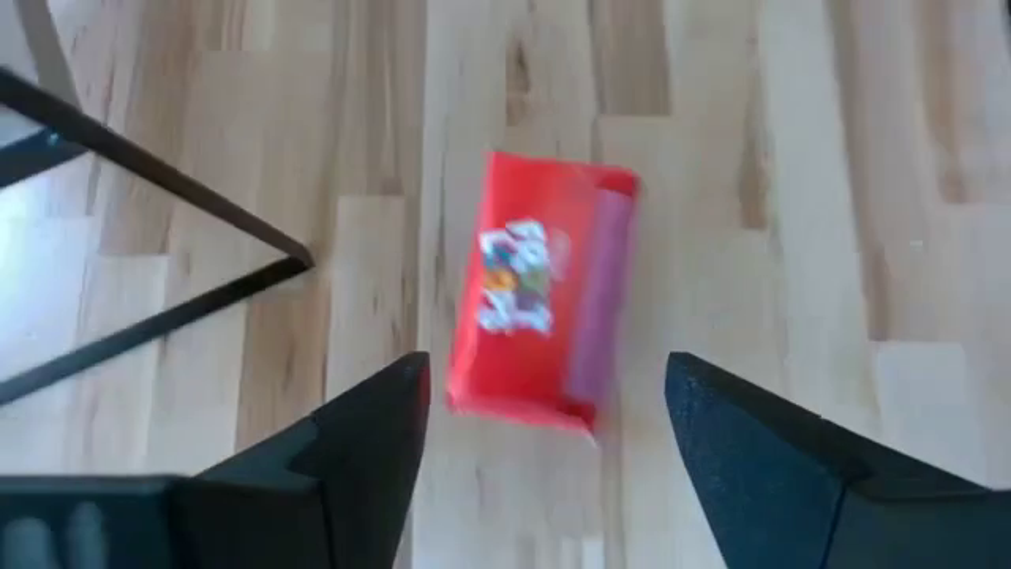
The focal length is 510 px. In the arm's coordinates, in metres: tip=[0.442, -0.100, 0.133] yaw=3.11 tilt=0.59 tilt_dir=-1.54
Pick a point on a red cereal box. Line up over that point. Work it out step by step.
Red cereal box: pixel (531, 365)
Spot straight below the gripper: (554, 382)
Offset right in the picture ≈ -0.005 m
Offset up in the picture ≈ 0.004 m
Picture right, in the arm's axes = (cos(yaw), sin(yaw)) = (cos(3.11), sin(3.11)) = (-1.000, 0.032)
Picture up, in the arm's axes = (-sin(yaw), cos(yaw)) = (-0.032, -1.000)
Move = offset right × picture right + offset up × picture up = -0.005 × (-1.000, 0.032) + 0.004 × (-0.032, -1.000) = (0.005, -0.004) m
New position = tip + move = (0.442, -0.100) + (0.005, -0.004) = (0.447, -0.104) m
Distance to move = √(0.005² + (-0.004)²) = 0.006 m
Lined up before the move (within 0.02 m)? 0.006 < 0.02, so yes
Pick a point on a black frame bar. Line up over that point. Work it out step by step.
Black frame bar: pixel (75, 133)
Spot straight below the gripper: (554, 382)
Offset right in the picture ≈ -0.114 m
Offset up in the picture ≈ 0.057 m
Picture right, in the arm's axes = (cos(yaw), sin(yaw)) = (cos(3.11), sin(3.11)) = (-1.000, 0.032)
Picture up, in the arm's axes = (-sin(yaw), cos(yaw)) = (-0.032, -1.000)
Move = offset right × picture right + offset up × picture up = -0.114 × (-1.000, 0.032) + 0.057 × (-0.032, -1.000) = (0.112, -0.061) m
New position = tip + move = (0.442, -0.100) + (0.112, -0.061) = (0.554, -0.161) m
Distance to move = √(0.112² + (-0.061)²) = 0.128 m
Lined up before the move (within 0.02 m)? 0.128 ≥ 0.02, so no
